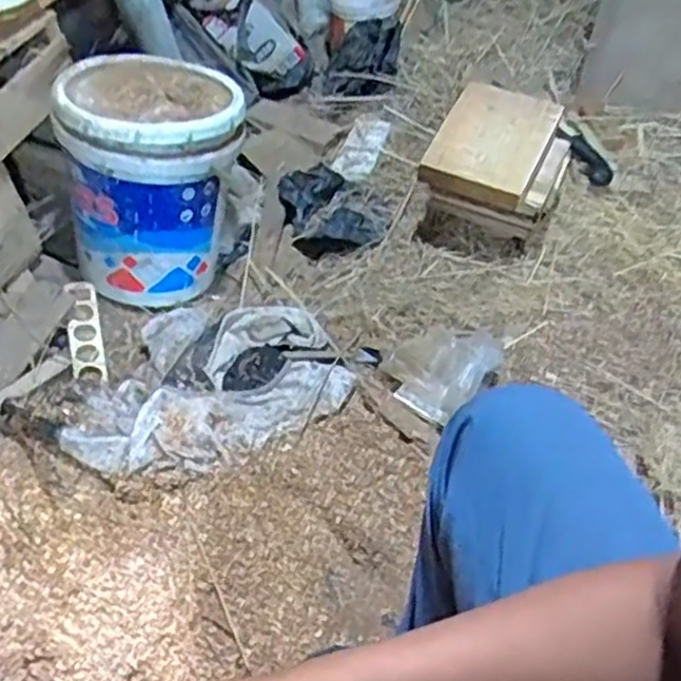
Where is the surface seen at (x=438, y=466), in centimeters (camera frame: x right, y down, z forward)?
(7.9, 10.3, 60.4)

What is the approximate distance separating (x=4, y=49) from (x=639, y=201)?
125.3 cm

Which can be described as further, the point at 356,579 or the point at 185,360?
the point at 185,360

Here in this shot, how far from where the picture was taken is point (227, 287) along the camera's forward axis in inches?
55.51

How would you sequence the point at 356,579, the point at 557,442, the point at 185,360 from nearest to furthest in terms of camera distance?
the point at 557,442 → the point at 356,579 → the point at 185,360

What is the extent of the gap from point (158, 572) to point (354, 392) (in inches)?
17.09

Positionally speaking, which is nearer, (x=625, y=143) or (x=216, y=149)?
(x=216, y=149)

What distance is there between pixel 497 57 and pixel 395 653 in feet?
5.312

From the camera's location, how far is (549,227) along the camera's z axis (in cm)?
156.2

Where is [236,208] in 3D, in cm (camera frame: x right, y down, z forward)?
(-20.5, -25.7, 146.8)

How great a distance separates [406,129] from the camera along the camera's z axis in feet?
5.542

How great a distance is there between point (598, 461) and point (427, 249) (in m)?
0.956

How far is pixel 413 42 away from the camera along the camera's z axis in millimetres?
1836

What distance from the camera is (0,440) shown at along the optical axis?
111.3cm

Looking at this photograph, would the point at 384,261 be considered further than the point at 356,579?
Yes

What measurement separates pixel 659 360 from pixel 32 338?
1.077 metres

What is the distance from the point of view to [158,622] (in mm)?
885

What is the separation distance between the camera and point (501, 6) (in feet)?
6.347

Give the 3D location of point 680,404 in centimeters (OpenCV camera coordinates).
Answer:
(56.5, 10.8, 126.3)

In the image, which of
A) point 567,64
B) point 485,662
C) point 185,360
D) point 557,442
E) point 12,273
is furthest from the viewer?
point 567,64

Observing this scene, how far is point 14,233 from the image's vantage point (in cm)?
123.7

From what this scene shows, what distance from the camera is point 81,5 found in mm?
1651

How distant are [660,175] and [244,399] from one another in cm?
110.6
